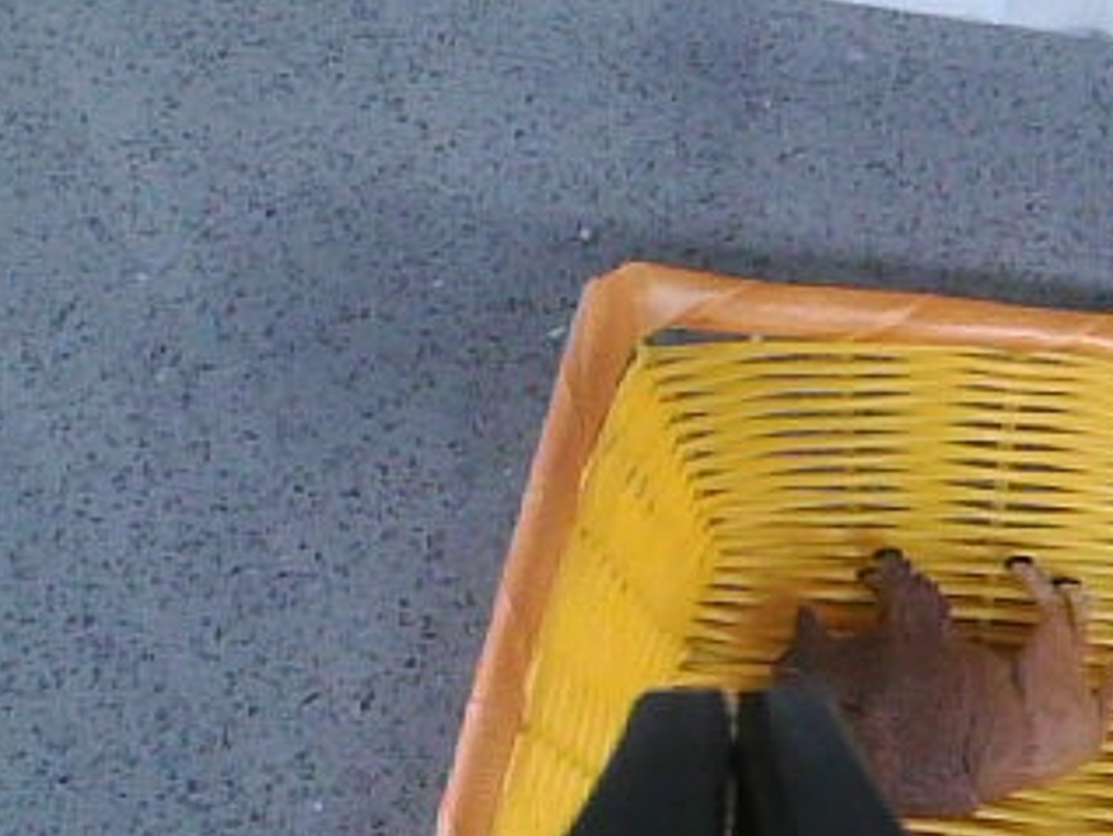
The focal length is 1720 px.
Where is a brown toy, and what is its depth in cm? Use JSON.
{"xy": [964, 725], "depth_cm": 40.1}
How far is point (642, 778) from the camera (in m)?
0.097
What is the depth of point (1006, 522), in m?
0.432
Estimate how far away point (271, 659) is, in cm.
43.4
